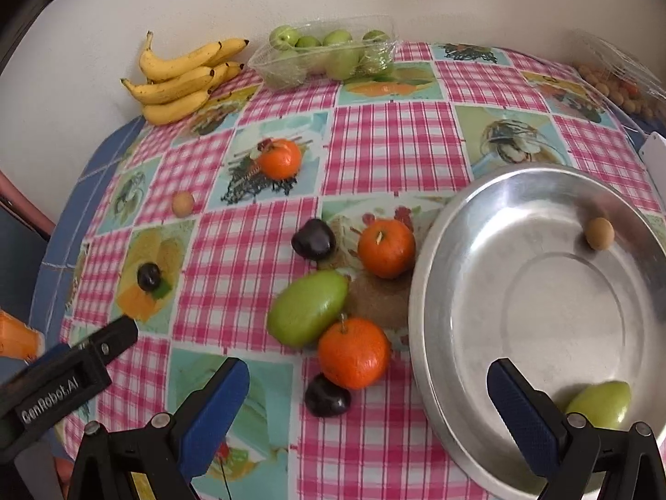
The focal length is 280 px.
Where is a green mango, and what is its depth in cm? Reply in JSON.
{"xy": [310, 304], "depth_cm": 15.5}
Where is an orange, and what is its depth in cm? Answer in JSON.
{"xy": [353, 350], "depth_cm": 13.9}
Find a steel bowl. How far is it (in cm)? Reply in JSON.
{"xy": [509, 280], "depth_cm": 17.4}
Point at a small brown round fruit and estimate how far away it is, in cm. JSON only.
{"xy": [598, 232], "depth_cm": 15.8}
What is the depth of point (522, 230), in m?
0.184
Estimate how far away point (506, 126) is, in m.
0.227
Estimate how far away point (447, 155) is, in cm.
22.1
